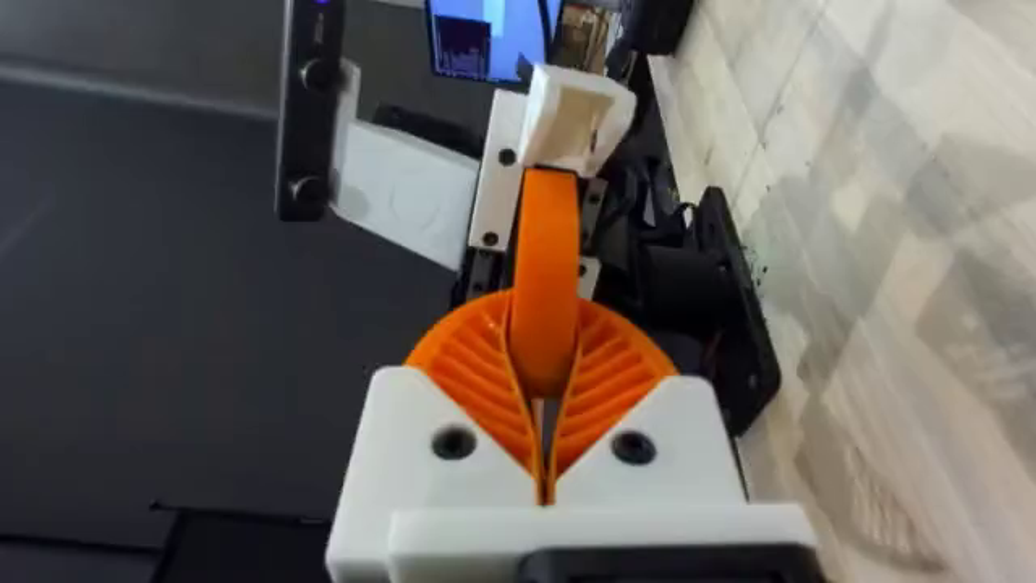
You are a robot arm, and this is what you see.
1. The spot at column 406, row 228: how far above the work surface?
0.230 metres
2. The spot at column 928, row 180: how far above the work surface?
0.000 metres
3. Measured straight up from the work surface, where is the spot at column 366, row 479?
0.204 metres
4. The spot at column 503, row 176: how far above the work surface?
0.184 metres
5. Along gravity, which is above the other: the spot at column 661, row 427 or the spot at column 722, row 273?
The spot at column 661, row 427
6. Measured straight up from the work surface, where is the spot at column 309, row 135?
0.290 metres
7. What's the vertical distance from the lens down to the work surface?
0.191 metres
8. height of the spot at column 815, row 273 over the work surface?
0.000 metres
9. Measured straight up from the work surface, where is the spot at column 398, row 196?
0.236 metres
